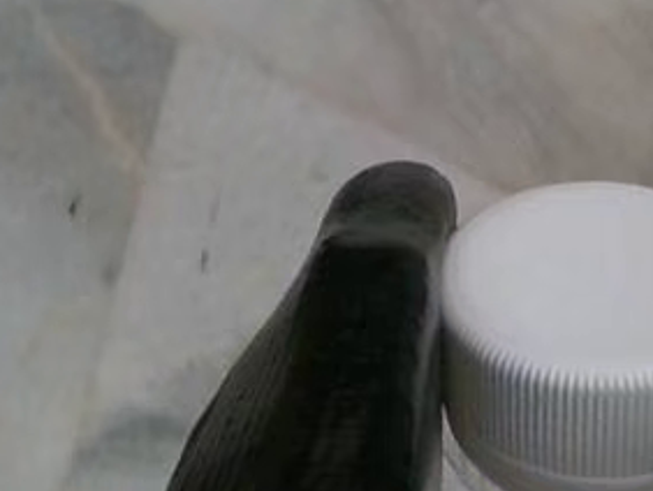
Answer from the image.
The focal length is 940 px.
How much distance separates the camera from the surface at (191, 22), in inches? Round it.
Around 30 inches.
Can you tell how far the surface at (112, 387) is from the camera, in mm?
Around 728 millimeters.
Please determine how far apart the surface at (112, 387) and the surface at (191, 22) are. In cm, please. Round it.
Around 29 centimeters.
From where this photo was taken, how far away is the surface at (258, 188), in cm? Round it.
Around 74 centimeters.
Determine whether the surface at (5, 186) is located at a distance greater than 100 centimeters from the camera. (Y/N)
N.
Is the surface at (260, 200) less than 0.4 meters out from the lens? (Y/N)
N.
